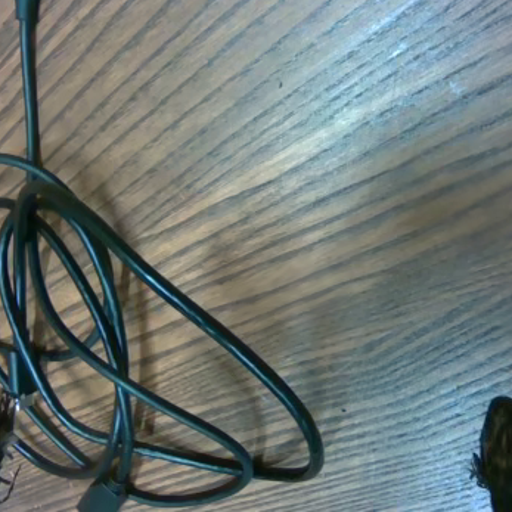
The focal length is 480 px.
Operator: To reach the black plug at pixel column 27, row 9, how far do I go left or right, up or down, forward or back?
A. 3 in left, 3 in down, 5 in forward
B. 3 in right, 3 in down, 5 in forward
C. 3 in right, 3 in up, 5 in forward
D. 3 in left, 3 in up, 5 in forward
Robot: D
